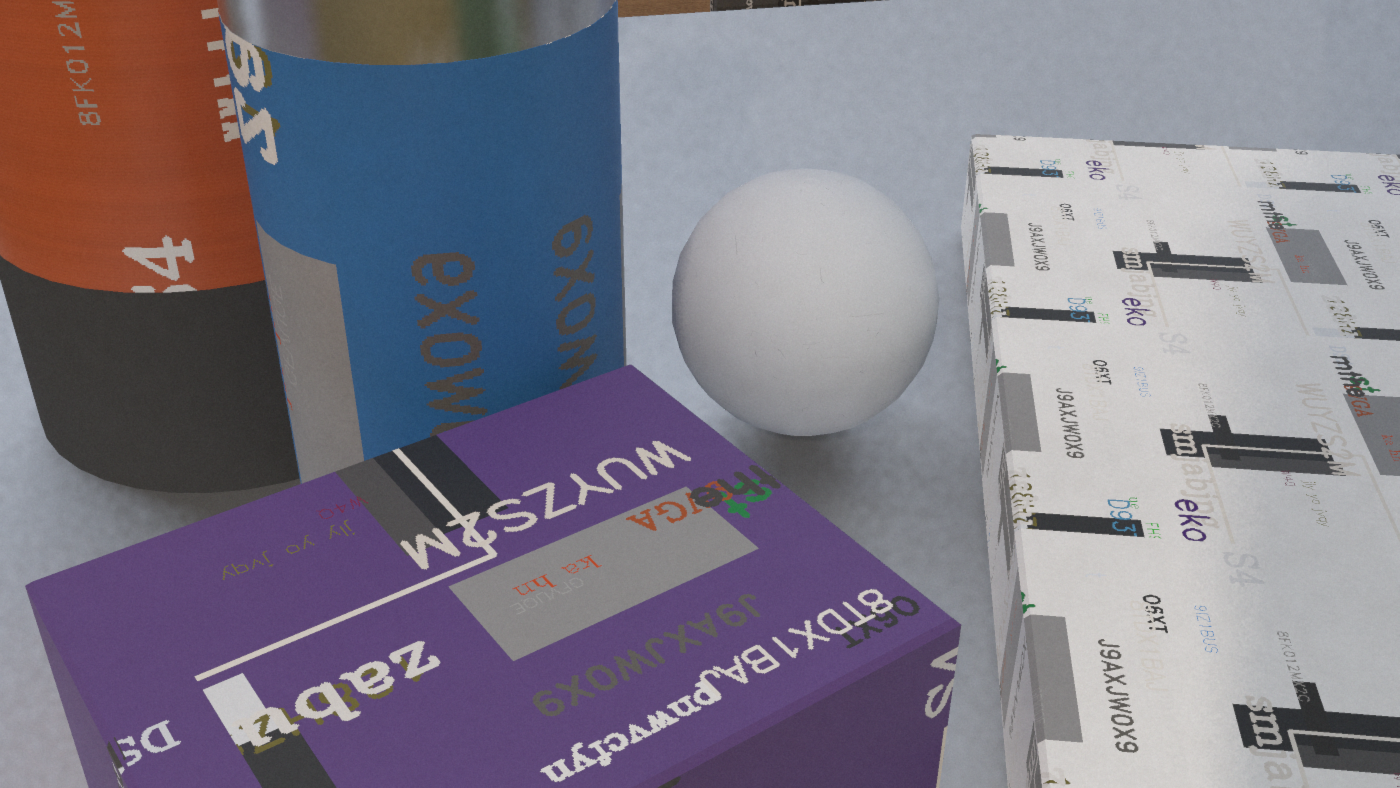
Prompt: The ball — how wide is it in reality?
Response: That'd be about 5 cm.

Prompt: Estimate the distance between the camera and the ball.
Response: I'd estimate 24 cm.

